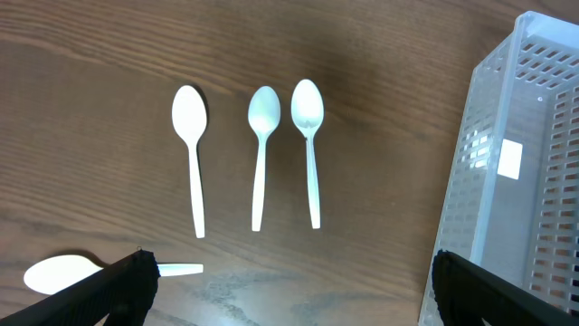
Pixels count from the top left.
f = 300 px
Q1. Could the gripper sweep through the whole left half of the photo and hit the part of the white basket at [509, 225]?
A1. no

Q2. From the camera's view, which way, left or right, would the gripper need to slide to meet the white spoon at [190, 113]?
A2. left

